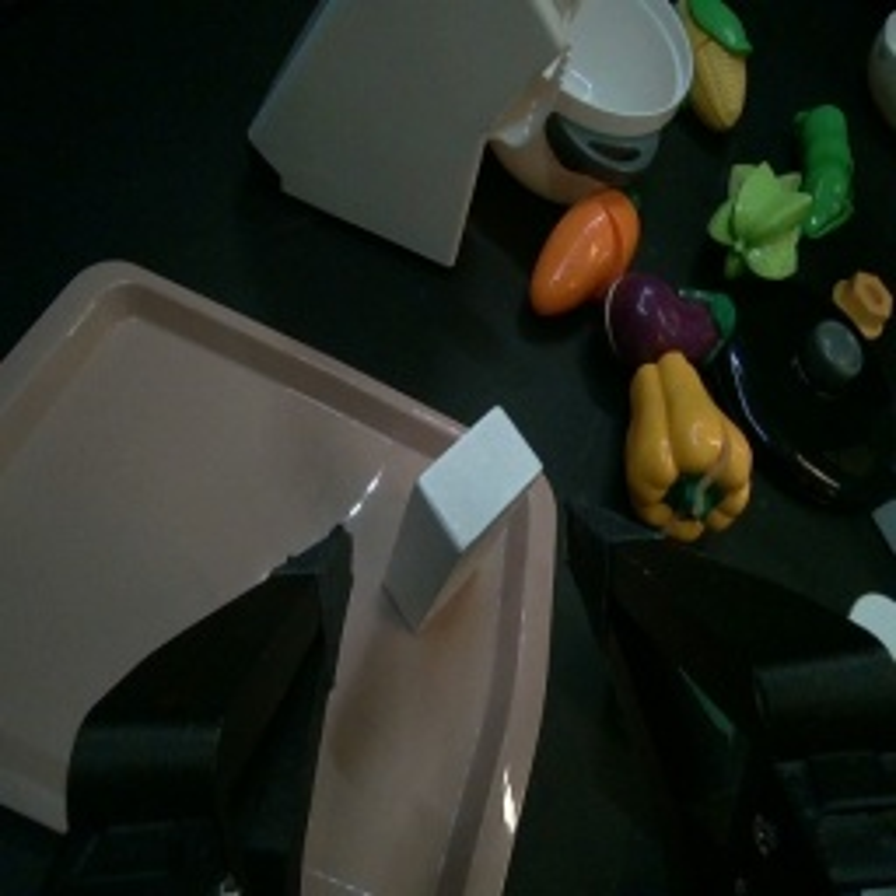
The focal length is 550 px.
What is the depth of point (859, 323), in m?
0.34
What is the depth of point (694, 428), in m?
0.22
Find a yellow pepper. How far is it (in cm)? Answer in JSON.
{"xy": [684, 439], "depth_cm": 22.4}
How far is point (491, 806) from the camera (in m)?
0.19
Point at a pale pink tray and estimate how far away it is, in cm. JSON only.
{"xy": [211, 530], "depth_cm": 21.6}
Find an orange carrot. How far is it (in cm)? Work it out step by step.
Pixel: (582, 250)
Opposite edges: (538, 313), (629, 199)
Size in the image = sqrt((629 - 538)^2 + (313 - 199)^2) = 146 px
Actual size: about 7.1 cm
Distance = focal length * actual size / size in the image = 550 * 7.1 / 146 = 26.7 cm
